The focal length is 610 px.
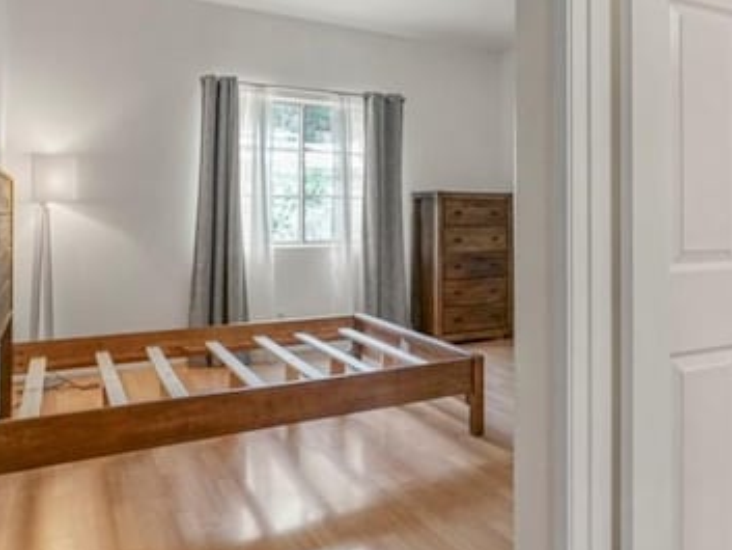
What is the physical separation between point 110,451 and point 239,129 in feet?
9.45

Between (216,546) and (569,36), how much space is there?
75.9 inches

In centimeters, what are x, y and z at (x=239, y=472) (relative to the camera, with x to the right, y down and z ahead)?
(-50, 81, 281)

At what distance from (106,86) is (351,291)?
232 centimetres

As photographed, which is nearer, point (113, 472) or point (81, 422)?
point (81, 422)

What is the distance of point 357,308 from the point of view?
17.1 feet

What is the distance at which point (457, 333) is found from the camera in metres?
5.15

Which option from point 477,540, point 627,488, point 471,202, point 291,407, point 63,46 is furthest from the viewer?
point 471,202

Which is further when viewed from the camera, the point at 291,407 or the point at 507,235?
the point at 507,235

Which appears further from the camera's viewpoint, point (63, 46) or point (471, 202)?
point (471, 202)

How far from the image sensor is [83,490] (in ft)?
8.86

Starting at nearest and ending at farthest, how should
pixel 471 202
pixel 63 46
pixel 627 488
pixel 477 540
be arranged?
pixel 627 488
pixel 477 540
pixel 63 46
pixel 471 202

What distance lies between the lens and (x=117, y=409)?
7.72ft

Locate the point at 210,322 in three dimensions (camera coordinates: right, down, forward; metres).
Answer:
(-1.05, 0.31, 4.62)

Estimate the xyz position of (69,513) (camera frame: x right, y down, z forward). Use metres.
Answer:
(-1.03, 0.83, 2.51)

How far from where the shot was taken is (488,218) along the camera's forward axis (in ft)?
16.8

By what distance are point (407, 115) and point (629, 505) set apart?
446cm

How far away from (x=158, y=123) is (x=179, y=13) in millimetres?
808

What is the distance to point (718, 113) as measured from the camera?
1208 millimetres

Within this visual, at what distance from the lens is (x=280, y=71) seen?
4796 mm

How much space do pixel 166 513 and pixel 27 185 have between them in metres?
2.61

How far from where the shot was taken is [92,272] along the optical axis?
4478 mm

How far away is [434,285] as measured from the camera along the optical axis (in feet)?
16.8
